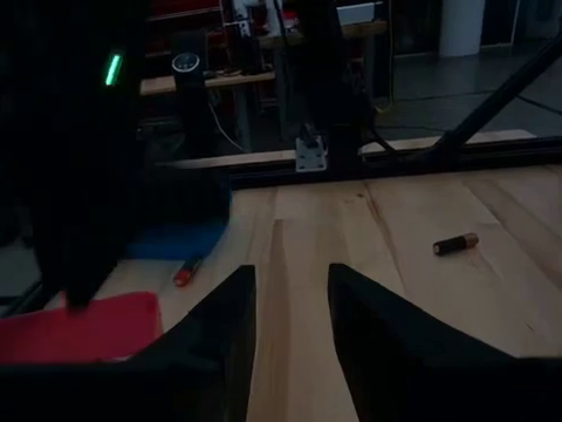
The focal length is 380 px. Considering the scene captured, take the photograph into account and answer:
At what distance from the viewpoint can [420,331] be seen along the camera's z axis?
0.07m

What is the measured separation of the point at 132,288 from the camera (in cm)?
42.3

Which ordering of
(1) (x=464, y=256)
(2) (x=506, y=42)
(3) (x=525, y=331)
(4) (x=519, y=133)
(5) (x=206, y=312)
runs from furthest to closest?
(2) (x=506, y=42)
(4) (x=519, y=133)
(1) (x=464, y=256)
(3) (x=525, y=331)
(5) (x=206, y=312)

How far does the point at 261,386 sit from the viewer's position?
294 millimetres

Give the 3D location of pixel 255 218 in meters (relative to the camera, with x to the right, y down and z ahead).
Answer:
(-0.038, 0.011, 0.550)

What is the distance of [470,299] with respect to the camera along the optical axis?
1.180ft

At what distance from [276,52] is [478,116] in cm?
229.2

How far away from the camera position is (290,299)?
38.2 centimetres

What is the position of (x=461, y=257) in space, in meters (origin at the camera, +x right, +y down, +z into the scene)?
(0.195, 0.050, 0.418)

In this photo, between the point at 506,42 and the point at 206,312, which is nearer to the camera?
the point at 206,312

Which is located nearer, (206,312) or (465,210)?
(206,312)

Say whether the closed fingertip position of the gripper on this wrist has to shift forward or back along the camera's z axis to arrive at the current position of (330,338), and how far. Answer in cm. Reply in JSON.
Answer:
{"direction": "forward", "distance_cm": 22.3}

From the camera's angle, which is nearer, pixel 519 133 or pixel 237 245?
pixel 237 245

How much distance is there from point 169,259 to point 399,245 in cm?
28.0

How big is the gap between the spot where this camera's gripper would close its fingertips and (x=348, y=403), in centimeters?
20.8

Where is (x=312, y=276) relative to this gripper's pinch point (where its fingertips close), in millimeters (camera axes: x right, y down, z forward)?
(29, 51, 306)

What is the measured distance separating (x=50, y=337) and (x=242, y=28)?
8.937 ft

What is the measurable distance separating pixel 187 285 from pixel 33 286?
176 mm

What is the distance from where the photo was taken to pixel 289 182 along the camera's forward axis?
646 mm

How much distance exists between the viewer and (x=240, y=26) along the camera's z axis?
263.8cm

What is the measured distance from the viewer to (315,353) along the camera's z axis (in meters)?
0.32

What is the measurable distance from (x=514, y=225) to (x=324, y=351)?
11.74 inches

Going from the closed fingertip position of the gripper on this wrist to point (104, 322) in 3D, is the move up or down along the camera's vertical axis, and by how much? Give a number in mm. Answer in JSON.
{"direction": "down", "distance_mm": 68}

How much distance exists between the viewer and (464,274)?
0.39 m

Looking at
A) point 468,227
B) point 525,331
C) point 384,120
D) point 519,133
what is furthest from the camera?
point 384,120

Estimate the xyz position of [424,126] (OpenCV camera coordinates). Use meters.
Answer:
(1.200, -0.714, 3.256)

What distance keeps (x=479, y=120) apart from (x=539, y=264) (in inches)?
10.86
